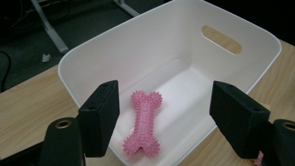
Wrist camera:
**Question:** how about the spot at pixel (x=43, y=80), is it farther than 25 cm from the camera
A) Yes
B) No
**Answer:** A) Yes

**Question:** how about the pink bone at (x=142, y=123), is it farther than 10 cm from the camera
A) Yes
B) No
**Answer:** A) Yes

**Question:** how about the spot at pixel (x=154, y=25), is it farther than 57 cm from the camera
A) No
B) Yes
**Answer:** A) No

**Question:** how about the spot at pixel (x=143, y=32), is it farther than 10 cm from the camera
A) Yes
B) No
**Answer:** A) Yes

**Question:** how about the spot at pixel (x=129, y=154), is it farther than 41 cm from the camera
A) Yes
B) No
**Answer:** B) No

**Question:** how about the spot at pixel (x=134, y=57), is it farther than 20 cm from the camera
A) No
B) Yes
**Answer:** B) Yes

